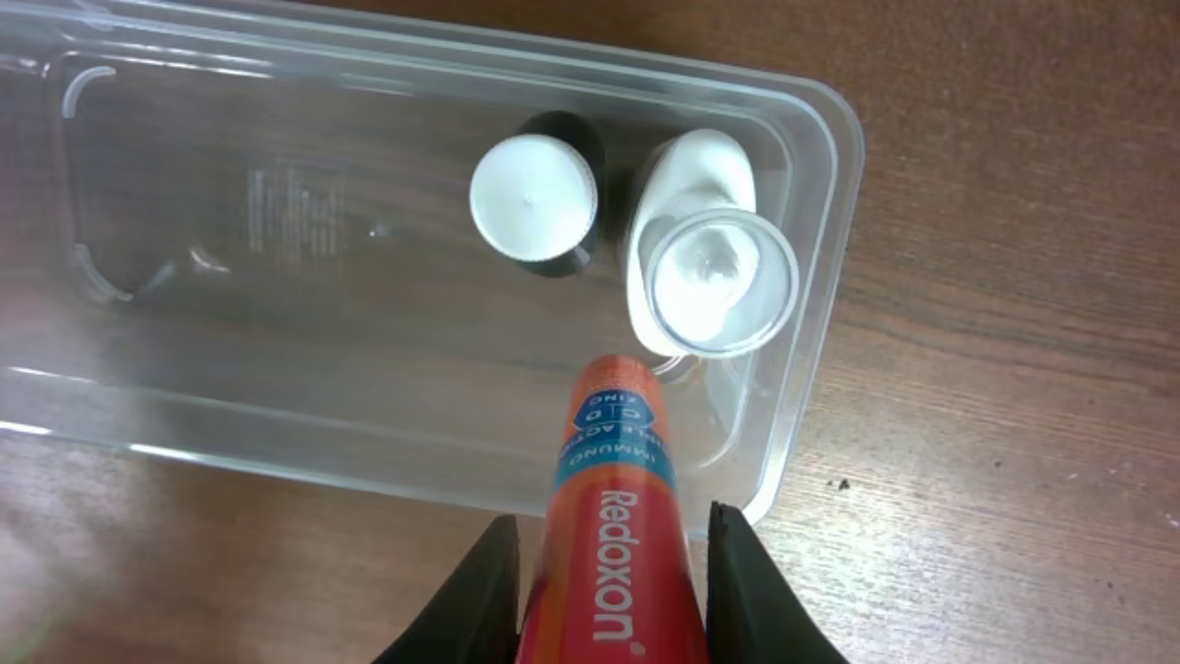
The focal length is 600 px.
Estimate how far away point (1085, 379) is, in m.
0.26
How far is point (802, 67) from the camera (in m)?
0.24
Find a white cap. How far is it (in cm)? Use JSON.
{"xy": [535, 194], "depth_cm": 14.2}
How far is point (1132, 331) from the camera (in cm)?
25.8
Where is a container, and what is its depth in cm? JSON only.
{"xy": [271, 321], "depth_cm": 27.9}
